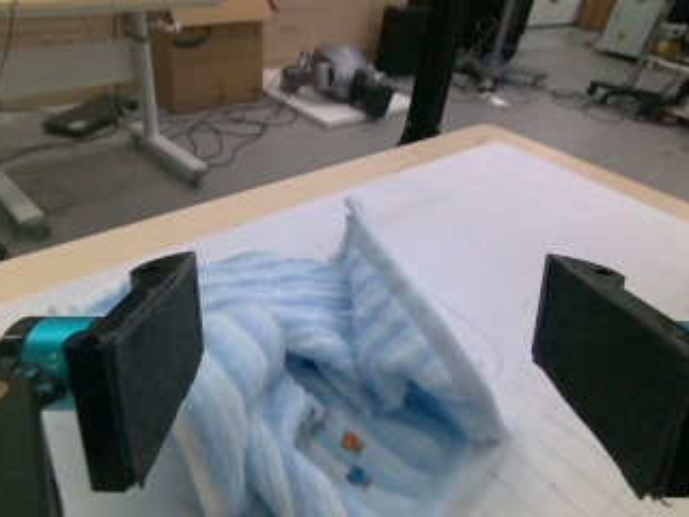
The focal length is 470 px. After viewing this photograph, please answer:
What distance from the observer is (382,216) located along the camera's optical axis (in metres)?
0.435

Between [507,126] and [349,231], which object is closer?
[349,231]

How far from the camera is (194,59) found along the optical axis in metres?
2.102

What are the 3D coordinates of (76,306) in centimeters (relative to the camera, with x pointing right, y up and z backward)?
(-17.5, -3.2, -29.6)

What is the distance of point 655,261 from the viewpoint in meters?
0.430

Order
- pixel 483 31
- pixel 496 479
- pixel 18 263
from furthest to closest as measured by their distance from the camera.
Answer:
pixel 483 31 → pixel 18 263 → pixel 496 479

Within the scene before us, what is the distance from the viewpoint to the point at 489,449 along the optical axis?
25.3 centimetres

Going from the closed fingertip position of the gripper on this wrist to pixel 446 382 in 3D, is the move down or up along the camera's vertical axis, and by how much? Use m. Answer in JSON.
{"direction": "down", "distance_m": 0.047}

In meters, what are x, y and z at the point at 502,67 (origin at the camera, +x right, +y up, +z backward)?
(1.109, 1.342, -3.332)

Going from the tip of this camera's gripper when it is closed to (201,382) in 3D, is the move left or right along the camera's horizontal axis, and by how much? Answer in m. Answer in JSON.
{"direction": "left", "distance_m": 0.055}

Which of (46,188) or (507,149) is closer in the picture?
(507,149)

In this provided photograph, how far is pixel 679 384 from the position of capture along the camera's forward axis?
0.211 ft

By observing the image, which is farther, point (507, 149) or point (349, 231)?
point (507, 149)

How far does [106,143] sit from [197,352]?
2094 millimetres

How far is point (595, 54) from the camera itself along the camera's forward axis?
418.0 centimetres

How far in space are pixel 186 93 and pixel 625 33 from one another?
12.075 feet

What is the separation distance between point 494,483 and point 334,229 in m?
0.234

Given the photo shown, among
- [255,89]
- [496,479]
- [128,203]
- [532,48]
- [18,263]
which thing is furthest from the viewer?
[532,48]

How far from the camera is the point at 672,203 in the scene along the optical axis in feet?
1.873

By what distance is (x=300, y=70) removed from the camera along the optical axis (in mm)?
2473

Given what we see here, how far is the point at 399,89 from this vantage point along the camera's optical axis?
8.999ft

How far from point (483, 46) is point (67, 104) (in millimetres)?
2728

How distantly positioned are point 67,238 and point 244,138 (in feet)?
3.100

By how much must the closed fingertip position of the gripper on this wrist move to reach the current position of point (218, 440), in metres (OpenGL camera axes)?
(-0.048, -0.056, -0.047)

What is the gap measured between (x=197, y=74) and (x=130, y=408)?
2.360 metres

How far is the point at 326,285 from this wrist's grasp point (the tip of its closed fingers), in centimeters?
14.9

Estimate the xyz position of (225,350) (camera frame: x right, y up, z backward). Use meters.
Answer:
(-0.047, -0.036, -0.182)
